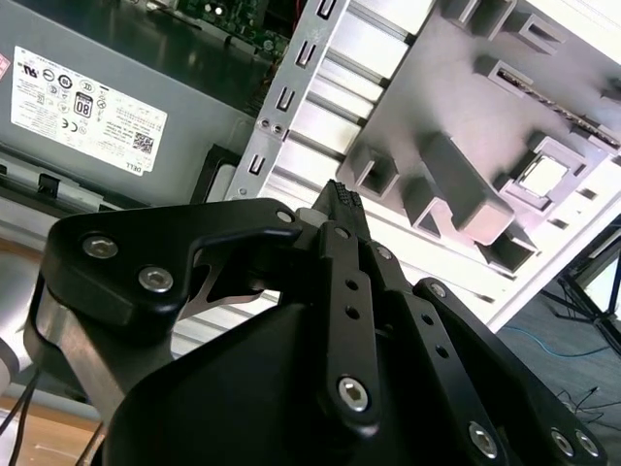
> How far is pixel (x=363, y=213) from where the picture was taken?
That's 5.9 in.
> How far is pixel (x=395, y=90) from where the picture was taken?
That's 13.3 in.
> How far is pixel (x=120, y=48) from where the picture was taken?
That's 7.6 in.
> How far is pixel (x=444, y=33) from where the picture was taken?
That's 12.3 in.
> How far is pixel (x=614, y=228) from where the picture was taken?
That's 45.5 in.
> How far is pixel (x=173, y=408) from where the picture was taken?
That's 2.2 in.
